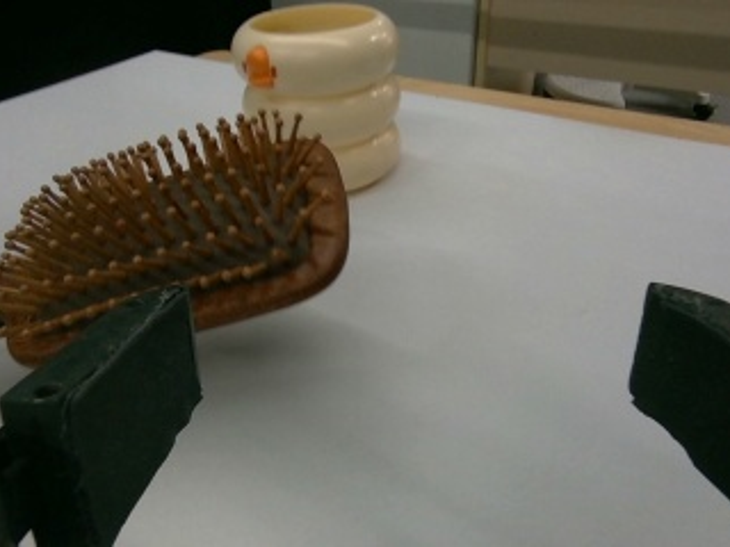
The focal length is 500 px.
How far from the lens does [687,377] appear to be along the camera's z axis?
0.272 feet

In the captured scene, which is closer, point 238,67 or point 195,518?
point 195,518

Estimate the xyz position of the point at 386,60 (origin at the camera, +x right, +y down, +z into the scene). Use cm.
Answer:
(1.3, -12.7, 29.3)

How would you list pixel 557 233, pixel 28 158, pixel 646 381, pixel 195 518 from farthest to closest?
pixel 28 158
pixel 557 233
pixel 195 518
pixel 646 381

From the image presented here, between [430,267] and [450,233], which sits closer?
[430,267]

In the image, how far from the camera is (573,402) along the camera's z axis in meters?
0.195

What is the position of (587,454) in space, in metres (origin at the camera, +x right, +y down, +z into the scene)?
(0.080, 0.065, 0.177)

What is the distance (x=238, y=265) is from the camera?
168mm

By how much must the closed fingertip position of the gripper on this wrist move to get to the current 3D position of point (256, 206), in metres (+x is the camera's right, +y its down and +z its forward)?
(-0.047, -0.031, 0.057)

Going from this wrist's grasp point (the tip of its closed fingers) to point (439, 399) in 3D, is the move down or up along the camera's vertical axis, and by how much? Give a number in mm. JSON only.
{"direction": "down", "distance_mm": 42}

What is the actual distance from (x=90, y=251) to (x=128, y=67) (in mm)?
508

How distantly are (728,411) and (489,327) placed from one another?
0.154 metres

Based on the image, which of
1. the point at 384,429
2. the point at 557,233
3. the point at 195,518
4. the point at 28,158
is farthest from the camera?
the point at 28,158

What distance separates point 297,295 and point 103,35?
1.509 meters

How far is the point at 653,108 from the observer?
1.830m

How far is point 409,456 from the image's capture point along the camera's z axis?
0.181 m

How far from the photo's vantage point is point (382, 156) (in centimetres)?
32.6

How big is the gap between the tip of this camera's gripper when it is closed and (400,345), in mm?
114

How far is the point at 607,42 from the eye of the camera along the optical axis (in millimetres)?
1258

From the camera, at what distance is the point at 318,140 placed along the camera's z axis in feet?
0.627

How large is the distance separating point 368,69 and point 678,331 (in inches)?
9.58

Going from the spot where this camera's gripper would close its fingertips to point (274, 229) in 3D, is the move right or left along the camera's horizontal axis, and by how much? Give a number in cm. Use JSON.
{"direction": "left", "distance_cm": 4.0}

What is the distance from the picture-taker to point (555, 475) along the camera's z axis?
6.77 inches

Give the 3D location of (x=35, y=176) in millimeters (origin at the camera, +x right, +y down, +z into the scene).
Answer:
(-250, -74, 375)

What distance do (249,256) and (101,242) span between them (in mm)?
61

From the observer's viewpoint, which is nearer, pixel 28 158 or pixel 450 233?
pixel 450 233

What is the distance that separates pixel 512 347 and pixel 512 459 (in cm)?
5.5
